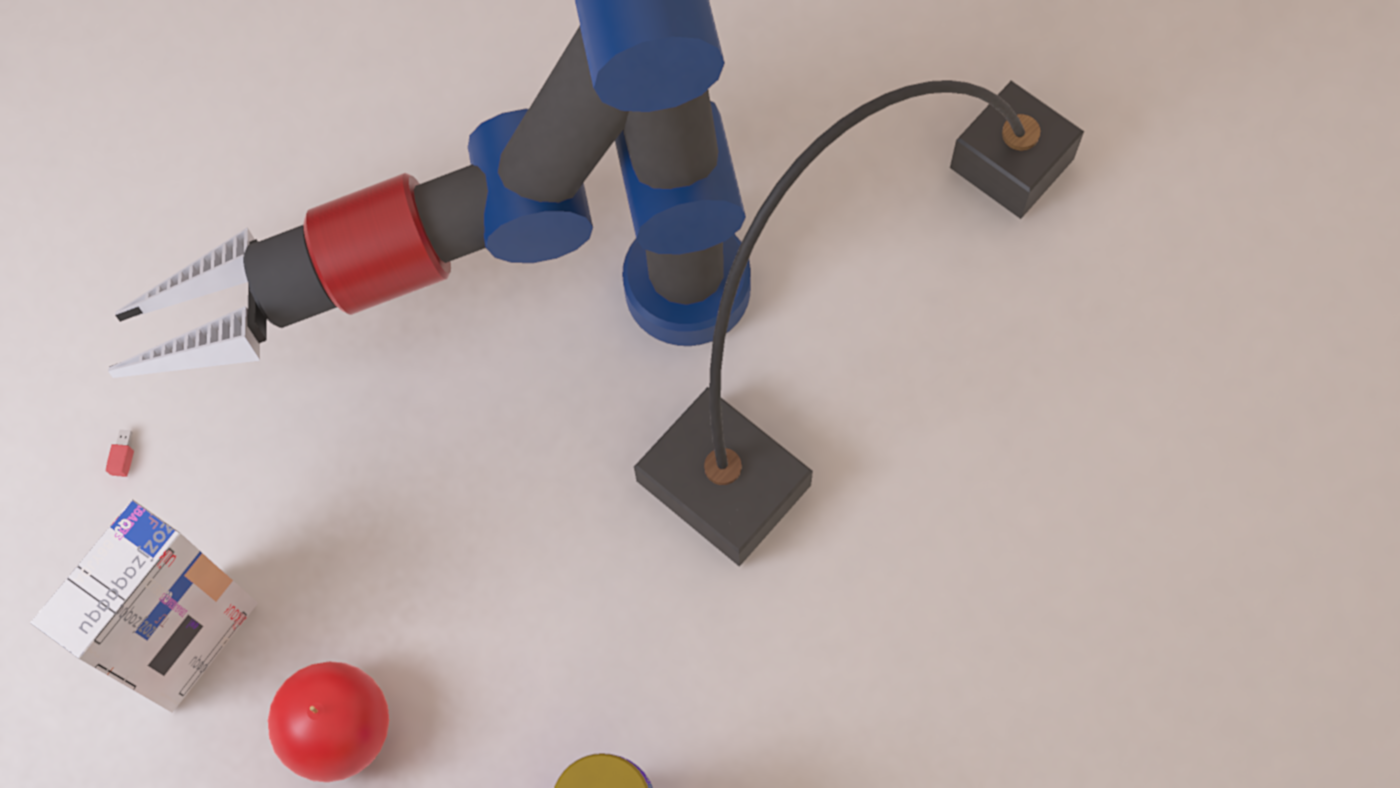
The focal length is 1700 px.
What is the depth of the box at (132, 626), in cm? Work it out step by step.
Actual span: about 9.1 cm
Edge pixels: (99, 670), (195, 546)
Span in the image = sqrt((195 - 99)^2 + (670 - 546)^2) = 157 px
Distance from the camera = focal length * actual span / span in the image = 1700 * 9.1 / 157 = 98.5 cm
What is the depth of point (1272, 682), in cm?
112.8
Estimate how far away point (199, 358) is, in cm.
108.6
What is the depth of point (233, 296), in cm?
124.8
